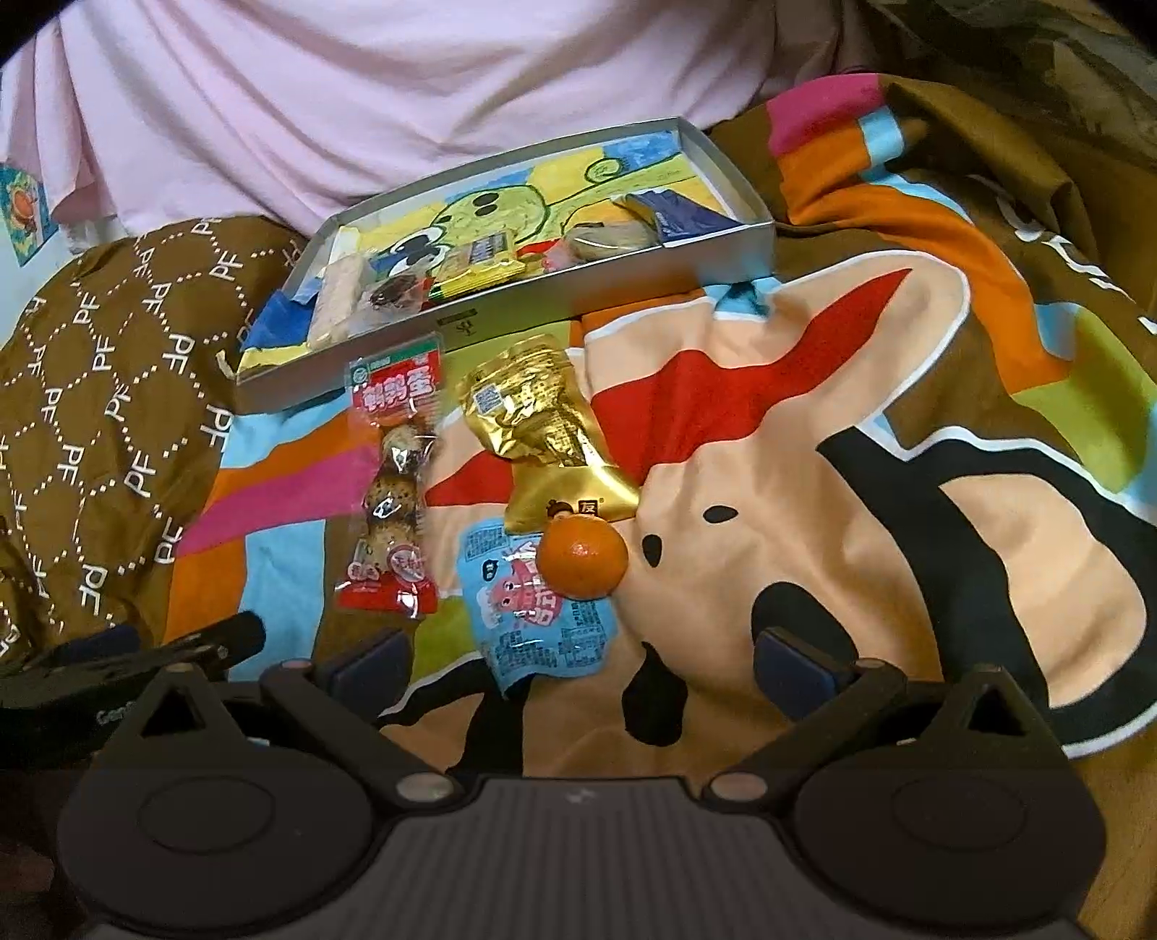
Determine if the gold pouch near (524, 406) sits right or left of the shallow grey box near (741, 252) in the picture. Answer in JSON.
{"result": "left"}
The shallow grey box near (741, 252) is the goal: which vertical direction on screen gets the small orange near (580, 556) there? Answer in JSON.
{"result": "up"}
In the picture, would the shallow grey box near (741, 252) be moved right or left to get to the blue packet near (528, 631)? Answer in JSON.
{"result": "left"}
Would a finger opening of 0.71 inches be too small for the small orange near (580, 556)? Answer in JSON.
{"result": true}
